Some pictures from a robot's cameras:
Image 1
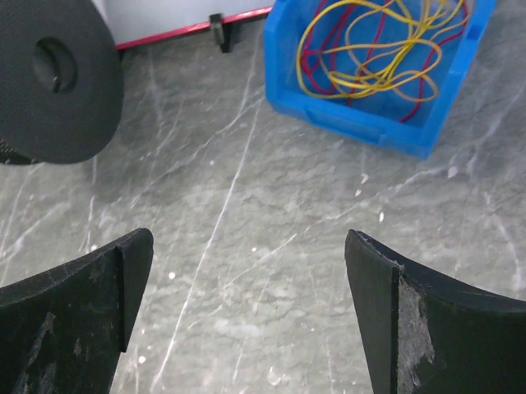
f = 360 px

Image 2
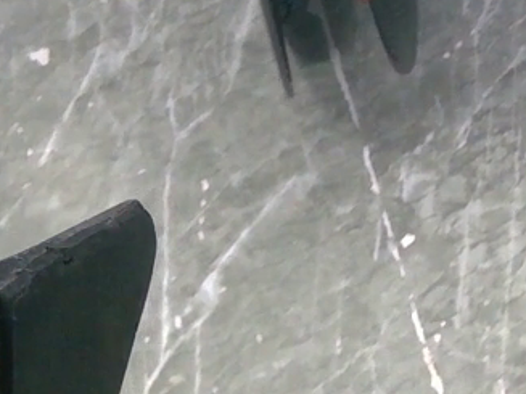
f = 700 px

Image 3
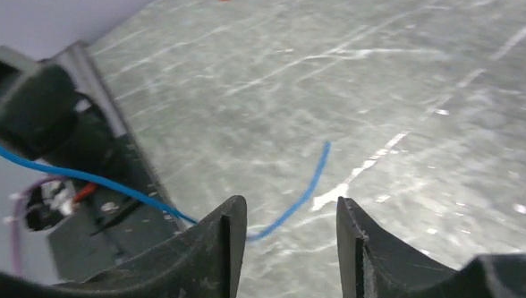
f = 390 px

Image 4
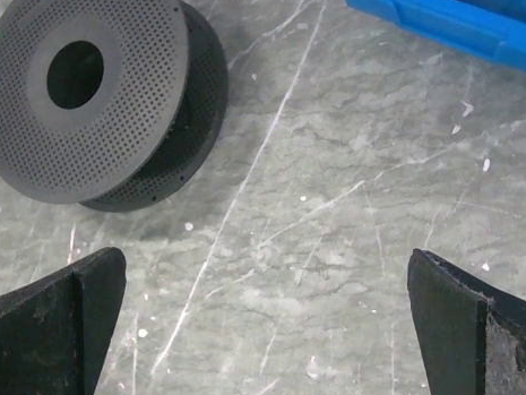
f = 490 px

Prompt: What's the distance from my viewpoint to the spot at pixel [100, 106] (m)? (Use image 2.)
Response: 0.456

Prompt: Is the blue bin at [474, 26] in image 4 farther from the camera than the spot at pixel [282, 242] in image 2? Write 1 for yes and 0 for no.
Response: 0

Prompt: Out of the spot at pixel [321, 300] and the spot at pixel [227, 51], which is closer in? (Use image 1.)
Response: spot at pixel [321, 300]

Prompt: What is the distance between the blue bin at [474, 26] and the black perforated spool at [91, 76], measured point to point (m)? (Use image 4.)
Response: 0.291

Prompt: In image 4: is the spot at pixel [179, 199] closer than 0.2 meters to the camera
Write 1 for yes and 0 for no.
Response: 0

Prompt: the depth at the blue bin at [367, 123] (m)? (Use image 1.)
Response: 0.300

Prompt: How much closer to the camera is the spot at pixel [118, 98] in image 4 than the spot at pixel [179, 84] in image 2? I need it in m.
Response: 0.092

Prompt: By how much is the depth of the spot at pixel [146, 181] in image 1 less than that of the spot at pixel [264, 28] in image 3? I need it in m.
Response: 0.101

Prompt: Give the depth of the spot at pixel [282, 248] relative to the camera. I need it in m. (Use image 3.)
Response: 0.332

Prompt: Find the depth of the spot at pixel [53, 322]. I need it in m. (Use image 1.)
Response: 0.080

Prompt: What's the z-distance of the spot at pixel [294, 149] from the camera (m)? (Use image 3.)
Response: 0.387

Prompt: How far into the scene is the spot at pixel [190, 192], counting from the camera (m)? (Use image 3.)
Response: 0.408

